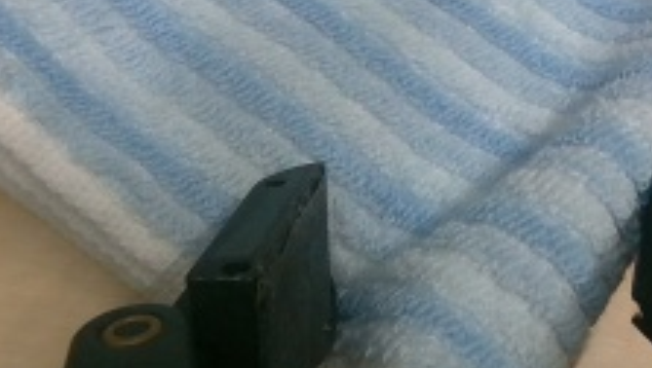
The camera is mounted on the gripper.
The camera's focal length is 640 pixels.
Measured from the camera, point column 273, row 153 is 4.1 in away.
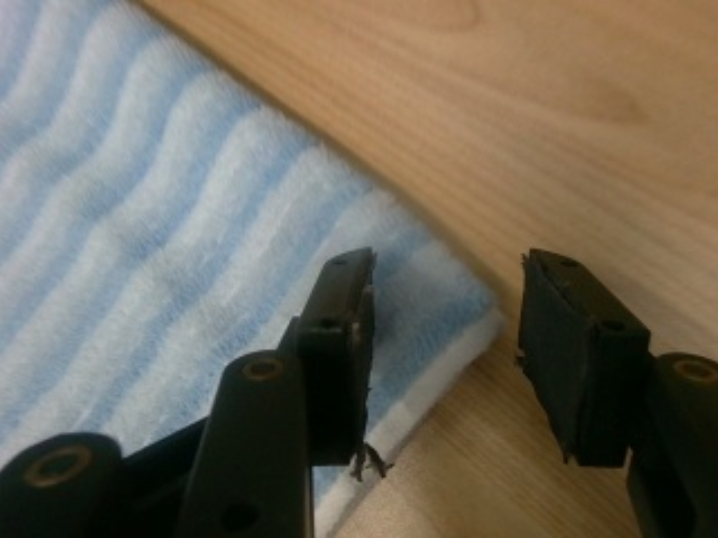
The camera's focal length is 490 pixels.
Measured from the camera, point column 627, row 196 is 4.5 in away.
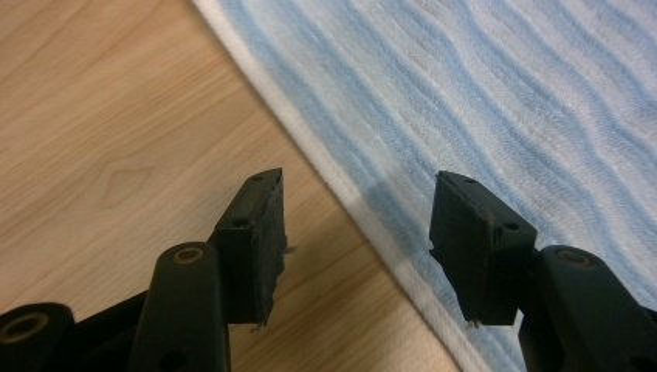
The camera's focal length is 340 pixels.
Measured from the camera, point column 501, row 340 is 4.3 in away.
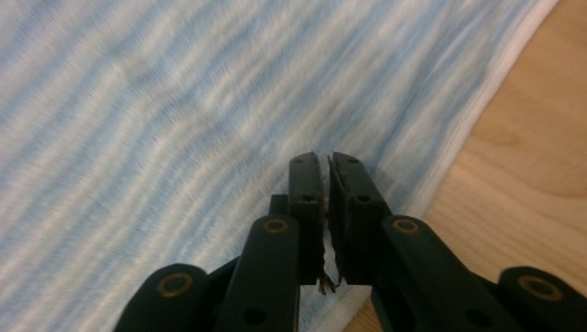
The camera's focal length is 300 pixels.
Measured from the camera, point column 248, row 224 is 4.0 in away.
